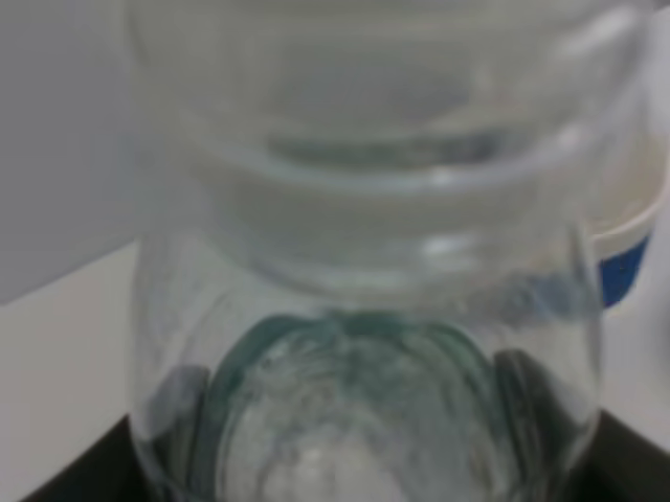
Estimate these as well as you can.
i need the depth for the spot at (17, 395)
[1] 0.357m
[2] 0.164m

[1]

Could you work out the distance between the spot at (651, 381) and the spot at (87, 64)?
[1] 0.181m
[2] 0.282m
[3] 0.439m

[2]

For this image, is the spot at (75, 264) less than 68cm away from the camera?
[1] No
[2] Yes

[2]

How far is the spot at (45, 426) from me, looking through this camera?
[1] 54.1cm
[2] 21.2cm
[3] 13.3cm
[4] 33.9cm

[4]

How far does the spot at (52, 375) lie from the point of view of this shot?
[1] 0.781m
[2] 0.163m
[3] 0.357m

[3]

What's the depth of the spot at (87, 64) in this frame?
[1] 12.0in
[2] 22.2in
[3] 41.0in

[1]

